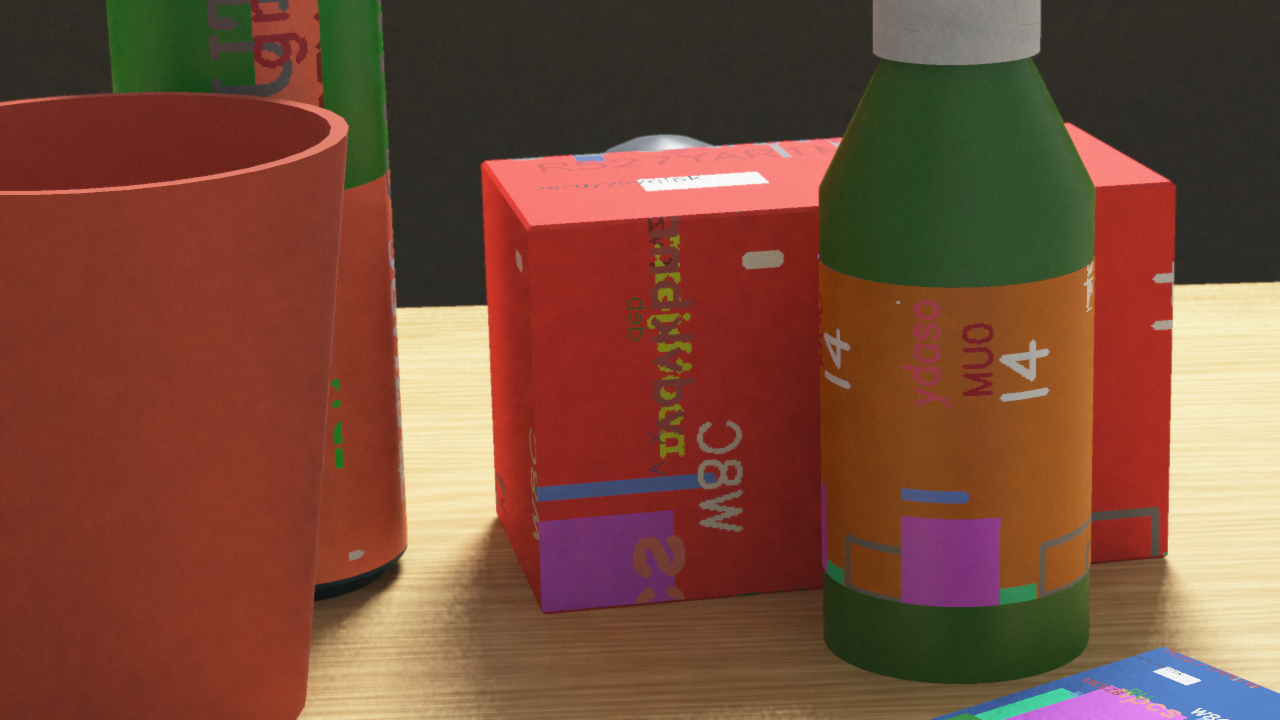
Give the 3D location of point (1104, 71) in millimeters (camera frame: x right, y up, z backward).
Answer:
(159, 99, -1027)

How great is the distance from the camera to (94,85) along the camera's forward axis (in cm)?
102.4

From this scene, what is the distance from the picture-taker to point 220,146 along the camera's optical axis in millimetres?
556

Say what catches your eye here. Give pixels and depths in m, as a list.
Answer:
- bottle (956, 357): 0.530 m

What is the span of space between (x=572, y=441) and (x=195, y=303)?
0.361 ft

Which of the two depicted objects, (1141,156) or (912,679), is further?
(1141,156)

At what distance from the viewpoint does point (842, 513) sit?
552 millimetres

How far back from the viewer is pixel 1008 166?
52.6cm

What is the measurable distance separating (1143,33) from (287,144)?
1.766 feet

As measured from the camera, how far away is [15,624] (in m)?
0.509

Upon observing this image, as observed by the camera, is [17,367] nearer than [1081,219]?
Yes

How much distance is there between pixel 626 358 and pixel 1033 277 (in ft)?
0.286

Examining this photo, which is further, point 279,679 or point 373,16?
point 373,16

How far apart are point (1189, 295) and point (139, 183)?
0.350 m

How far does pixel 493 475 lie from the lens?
67.5 centimetres

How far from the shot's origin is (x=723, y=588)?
59.3 cm

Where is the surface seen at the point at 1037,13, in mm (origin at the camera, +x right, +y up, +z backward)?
(71, 62, -534)

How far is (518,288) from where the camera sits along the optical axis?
585 mm
